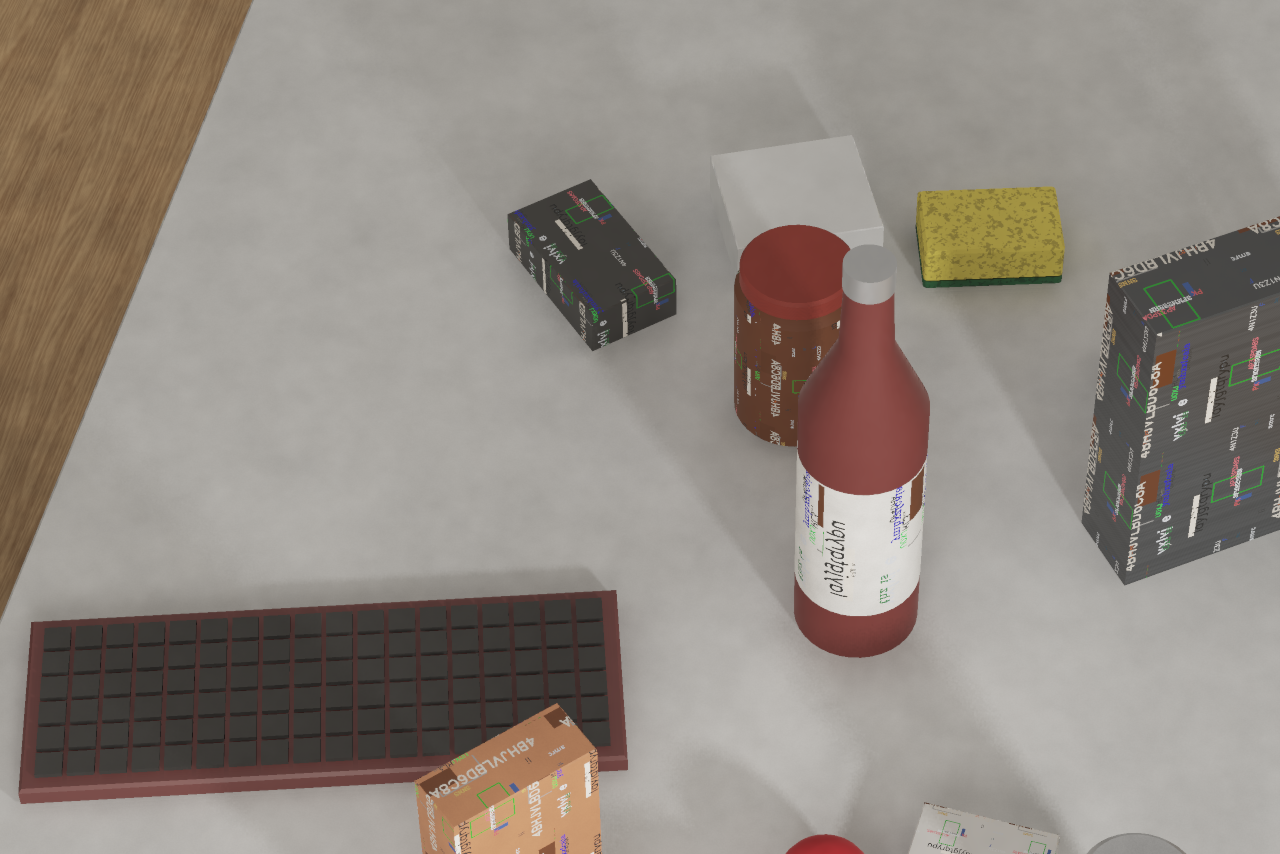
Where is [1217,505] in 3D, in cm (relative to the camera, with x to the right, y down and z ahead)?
(35.2, 4.8, 218.4)

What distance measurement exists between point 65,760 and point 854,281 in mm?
554

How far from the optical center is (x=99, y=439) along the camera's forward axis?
2302mm

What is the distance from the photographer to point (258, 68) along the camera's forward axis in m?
2.537

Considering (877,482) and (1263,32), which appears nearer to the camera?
(877,482)

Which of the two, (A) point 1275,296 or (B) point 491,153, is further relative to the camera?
(B) point 491,153

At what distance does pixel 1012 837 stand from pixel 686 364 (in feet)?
1.446

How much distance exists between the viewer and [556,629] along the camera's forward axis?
7.112 ft

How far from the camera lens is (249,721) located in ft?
6.972

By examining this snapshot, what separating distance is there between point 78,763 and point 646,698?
1.113 ft

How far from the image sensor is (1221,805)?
6.863 feet

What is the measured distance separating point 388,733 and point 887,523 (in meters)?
0.321

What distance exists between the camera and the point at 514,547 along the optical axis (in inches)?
87.97

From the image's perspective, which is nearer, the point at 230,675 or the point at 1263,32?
the point at 230,675

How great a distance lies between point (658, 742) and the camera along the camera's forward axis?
2130 mm

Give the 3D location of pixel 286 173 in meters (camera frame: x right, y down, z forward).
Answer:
(-0.243, -0.175, 2.464)

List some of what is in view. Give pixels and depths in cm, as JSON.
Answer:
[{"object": "keyboard", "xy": [309, 693], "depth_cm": 213.8}, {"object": "box", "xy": [592, 264], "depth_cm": 235.2}]

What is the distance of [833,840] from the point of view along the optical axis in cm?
201.5
